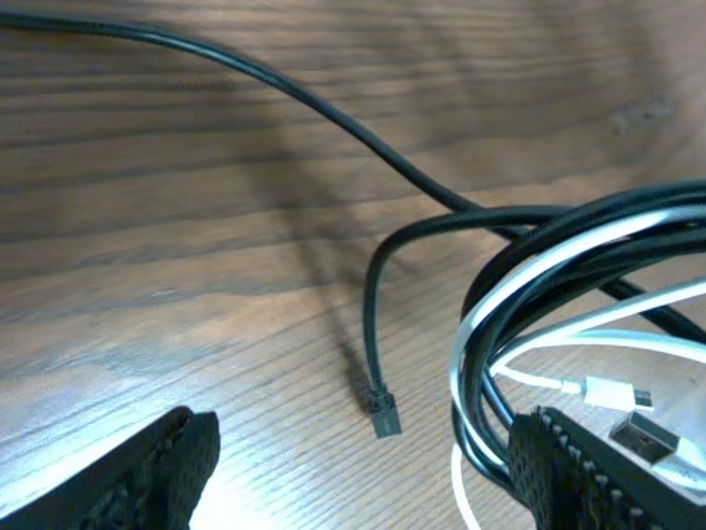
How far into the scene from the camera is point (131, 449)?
0.244 ft

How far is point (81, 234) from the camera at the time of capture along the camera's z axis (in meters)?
0.142

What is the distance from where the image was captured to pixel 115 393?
146 mm

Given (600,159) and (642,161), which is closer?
(600,159)

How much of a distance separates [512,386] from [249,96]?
0.609ft

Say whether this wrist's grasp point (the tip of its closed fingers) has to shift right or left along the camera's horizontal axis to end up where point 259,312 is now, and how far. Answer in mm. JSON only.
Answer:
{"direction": "left", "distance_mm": 35}

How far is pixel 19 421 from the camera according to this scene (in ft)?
0.437

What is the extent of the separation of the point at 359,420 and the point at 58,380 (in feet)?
0.352

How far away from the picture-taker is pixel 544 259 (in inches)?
3.59

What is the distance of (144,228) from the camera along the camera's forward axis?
0.496 feet

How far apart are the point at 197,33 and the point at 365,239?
9.5cm

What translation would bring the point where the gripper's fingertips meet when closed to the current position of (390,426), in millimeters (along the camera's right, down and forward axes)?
(14, 32, 99)

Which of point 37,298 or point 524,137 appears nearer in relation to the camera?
point 37,298

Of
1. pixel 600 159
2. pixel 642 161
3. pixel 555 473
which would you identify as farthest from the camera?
pixel 642 161

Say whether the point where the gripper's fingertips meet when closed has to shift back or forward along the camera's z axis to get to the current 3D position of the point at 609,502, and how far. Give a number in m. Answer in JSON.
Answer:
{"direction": "back", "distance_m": 0.030}

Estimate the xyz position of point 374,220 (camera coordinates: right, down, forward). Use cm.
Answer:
(0.9, -1.9, 19.9)

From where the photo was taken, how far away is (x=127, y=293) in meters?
0.148

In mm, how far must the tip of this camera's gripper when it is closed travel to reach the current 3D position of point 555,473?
36

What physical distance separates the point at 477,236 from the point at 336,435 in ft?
0.373

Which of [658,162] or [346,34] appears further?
[658,162]

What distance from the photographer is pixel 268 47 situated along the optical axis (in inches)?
6.87

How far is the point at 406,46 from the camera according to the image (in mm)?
209

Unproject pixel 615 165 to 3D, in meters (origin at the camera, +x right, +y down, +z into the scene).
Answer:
(0.169, -0.064, 0.301)

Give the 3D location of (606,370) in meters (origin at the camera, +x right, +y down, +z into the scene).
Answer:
(0.159, 0.066, 0.293)

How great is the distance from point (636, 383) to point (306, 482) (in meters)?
0.247

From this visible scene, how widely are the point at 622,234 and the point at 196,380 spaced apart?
0.433 ft

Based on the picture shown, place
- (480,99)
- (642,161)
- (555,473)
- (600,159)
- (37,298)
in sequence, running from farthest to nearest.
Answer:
(642,161)
(600,159)
(480,99)
(37,298)
(555,473)
